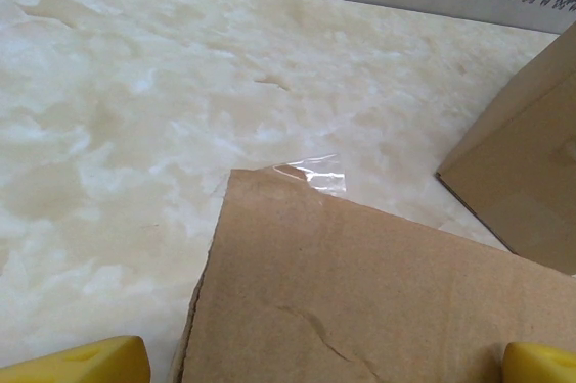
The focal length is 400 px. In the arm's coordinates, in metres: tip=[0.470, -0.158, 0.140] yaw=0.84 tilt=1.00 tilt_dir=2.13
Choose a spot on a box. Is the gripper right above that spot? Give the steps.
Box: pixel (554, 168)
Where the gripper would land: (324, 359)
Offset right in the picture: about 0.197 m
Offset up in the picture: about 0.143 m
Picture right, in the arm's axes = (cos(yaw), sin(yaw)) = (cos(0.84), sin(0.84)) = (0.667, 0.745)
Picture up, in the arm's axes = (-sin(yaw), cos(yaw)) = (-0.745, 0.667)
Move = offset right * picture right + offset up * picture up = 0.197 * (0.667, 0.745) + 0.143 * (-0.745, 0.667) = (0.025, 0.242) m
Target = tip + move = (0.470, -0.158) + (0.025, 0.242) = (0.495, 0.084) m
Length of the move = sqrt(0.025^2 + 0.242^2) = 0.243 m
Lined up (within 0.02 m)? 0.243 >= 0.02, so no
